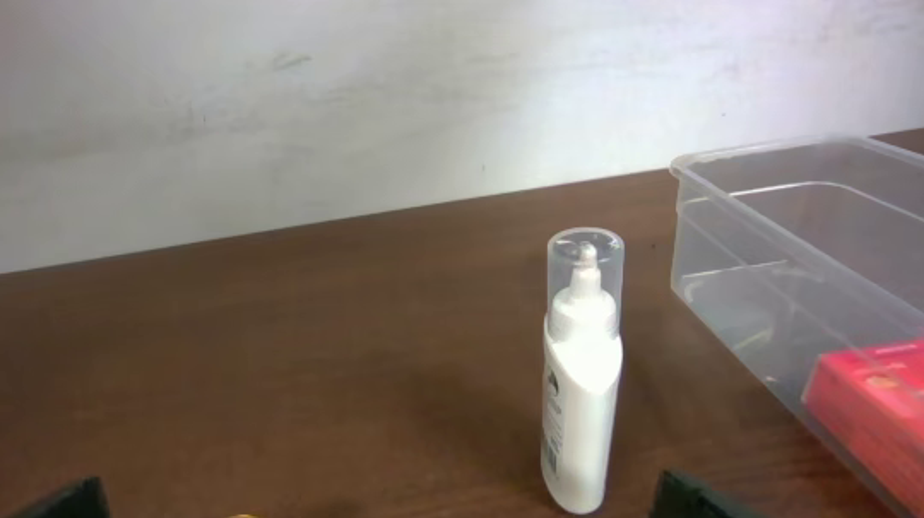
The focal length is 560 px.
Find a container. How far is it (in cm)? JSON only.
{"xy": [803, 212], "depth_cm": 40.4}
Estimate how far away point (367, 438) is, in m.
0.341
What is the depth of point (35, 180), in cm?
58.2
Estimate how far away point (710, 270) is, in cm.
36.9
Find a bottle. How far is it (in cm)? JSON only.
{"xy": [582, 346], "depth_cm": 22.5}
